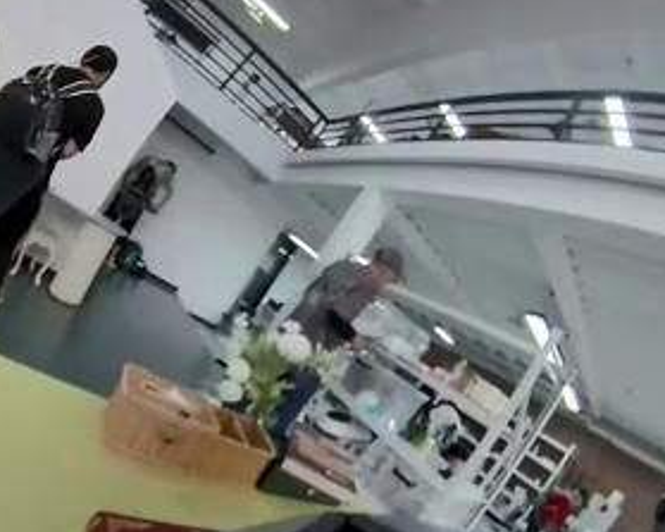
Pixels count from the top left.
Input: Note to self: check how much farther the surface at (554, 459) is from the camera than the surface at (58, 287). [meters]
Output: 2.45
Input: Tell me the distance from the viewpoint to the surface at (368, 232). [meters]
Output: 3.36
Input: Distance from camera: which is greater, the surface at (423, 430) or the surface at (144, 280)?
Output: surface at (144, 280)
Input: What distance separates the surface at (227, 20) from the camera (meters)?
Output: 4.53
